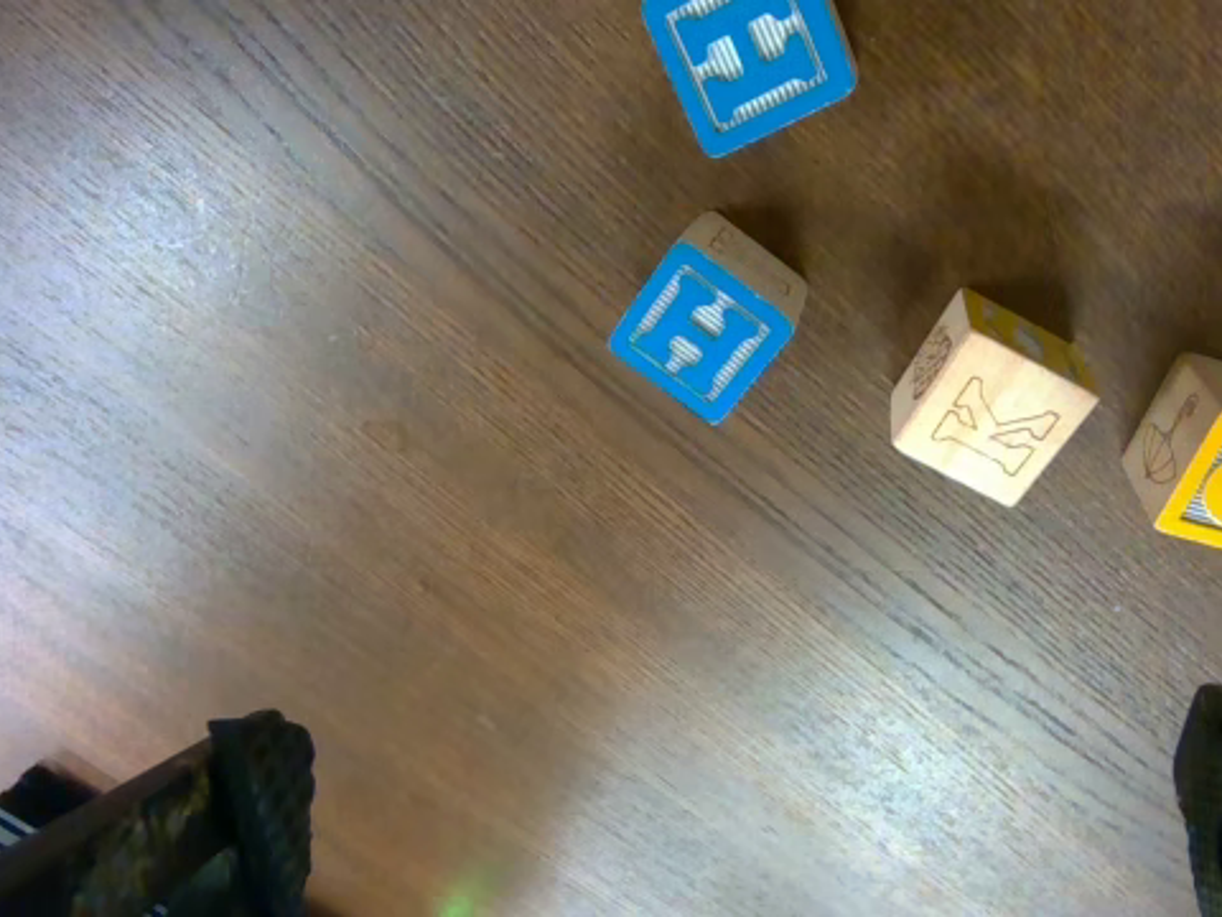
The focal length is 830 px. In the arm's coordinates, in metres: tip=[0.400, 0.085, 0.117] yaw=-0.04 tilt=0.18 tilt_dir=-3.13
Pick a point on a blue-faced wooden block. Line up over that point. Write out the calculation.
Blue-faced wooden block: at (709, 322)
Spot straight below the gripper: (808, 375)
Offset right in the picture ≈ -0.018 m
Offset up in the picture ≈ 0.022 m
Picture right, in the arm's axes = (cos(yaw), sin(yaw)) = (cos(-0.04), sin(-0.04)) = (0.999, -0.040)
Picture up, in the arm's axes = (-sin(yaw), cos(yaw)) = (0.040, 0.999)
Move = offset right × picture right + offset up × picture up = -0.018 × (0.999, -0.040) + 0.022 × (0.040, 0.999) = (-0.017, 0.023) m
Goal = tip + move = (0.400, 0.085) + (-0.017, 0.023) = (0.383, 0.108) m
Length of the move = √((-0.017)² + 0.023²) = 0.029 m
Already lined up (within 0.02 m)? 0.029 ≥ 0.02, so no
